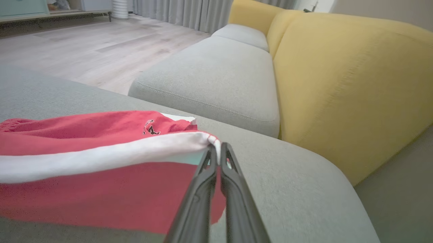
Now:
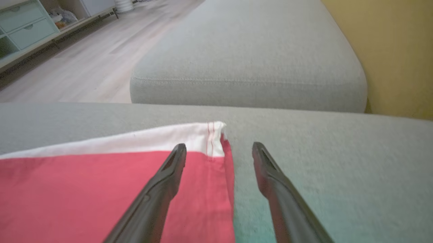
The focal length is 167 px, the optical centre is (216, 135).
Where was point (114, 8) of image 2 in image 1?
[109, 12]
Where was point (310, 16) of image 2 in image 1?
[260, 79]
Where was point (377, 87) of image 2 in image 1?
[284, 129]
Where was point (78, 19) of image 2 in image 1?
[71, 9]
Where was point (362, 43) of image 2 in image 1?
[284, 103]
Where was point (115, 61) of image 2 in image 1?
[101, 59]
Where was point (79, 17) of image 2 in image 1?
[73, 7]
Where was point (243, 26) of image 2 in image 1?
[219, 73]
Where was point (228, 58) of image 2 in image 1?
[205, 89]
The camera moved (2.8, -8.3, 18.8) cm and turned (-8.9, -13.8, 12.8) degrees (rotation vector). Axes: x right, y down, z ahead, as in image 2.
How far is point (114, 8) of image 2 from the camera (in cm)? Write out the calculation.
In image 1: (109, 12)
Lens distortion: too large to triangulate
Depth ≈ 227.3 cm
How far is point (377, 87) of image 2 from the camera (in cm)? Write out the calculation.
In image 1: (284, 129)
Lens distortion: too large to triangulate
Depth ≈ 34.7 cm
